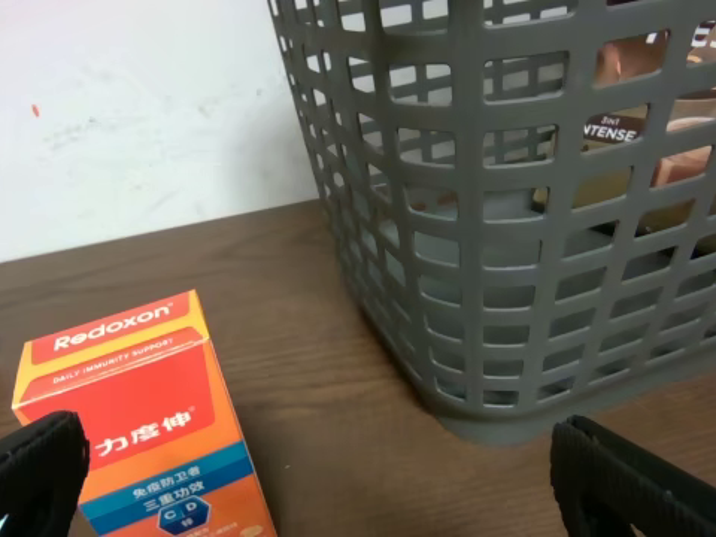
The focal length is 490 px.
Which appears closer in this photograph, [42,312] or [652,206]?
[652,206]

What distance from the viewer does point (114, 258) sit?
552 millimetres

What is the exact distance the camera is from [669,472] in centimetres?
7.2

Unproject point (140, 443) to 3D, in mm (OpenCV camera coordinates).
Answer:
(-82, 67, 177)

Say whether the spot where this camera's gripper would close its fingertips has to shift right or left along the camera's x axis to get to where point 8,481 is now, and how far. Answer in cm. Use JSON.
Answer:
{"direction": "left", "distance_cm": 4.5}

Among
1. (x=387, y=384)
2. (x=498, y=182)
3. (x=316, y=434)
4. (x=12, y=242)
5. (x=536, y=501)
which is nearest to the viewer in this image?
(x=498, y=182)

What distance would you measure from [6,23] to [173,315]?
1.575 feet

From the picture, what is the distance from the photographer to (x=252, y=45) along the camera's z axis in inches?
20.82

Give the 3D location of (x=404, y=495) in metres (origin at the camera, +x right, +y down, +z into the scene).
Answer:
(0.025, 0.124, 0.266)

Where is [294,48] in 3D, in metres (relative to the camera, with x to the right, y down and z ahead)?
(-0.037, -0.129, 0.281)

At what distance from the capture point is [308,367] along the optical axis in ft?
1.187

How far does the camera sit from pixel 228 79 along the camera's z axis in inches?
21.27

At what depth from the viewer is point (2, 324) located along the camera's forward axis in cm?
45.3

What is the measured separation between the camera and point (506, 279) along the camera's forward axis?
20.1cm

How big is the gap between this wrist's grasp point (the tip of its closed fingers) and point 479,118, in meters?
0.116

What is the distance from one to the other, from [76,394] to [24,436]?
93mm

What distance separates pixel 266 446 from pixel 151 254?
33.3 centimetres

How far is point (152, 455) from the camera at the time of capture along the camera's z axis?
7.16 inches

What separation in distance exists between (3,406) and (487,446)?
356mm

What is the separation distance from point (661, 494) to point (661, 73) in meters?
0.143

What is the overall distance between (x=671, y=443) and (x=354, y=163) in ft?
0.763

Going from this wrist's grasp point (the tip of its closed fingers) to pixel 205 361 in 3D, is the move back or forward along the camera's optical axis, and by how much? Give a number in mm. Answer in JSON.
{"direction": "forward", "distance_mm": 78}

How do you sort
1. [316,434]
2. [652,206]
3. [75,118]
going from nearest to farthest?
[652,206]
[316,434]
[75,118]

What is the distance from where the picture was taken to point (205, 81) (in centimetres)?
53.5

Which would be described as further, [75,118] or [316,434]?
[75,118]

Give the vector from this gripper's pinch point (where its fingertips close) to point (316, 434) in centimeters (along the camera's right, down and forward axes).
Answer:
(-1.8, 7.2, 21.3)

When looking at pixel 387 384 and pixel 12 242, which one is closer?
pixel 387 384
